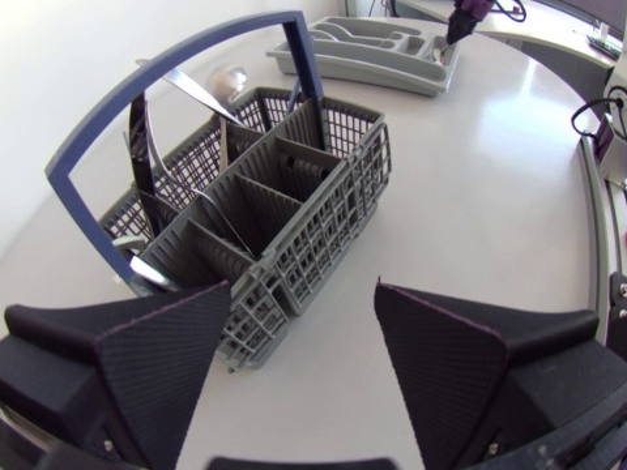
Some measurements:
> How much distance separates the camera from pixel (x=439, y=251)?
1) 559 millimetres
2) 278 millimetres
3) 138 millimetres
2
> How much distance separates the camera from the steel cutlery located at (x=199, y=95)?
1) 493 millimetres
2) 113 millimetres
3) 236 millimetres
3
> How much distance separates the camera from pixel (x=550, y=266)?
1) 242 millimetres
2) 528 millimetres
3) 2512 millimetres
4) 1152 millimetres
1
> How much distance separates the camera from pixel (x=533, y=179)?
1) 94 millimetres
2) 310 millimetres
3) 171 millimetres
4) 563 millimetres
2
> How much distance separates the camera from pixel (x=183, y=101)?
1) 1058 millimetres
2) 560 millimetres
2
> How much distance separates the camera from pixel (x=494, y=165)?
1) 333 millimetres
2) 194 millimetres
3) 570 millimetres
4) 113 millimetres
1
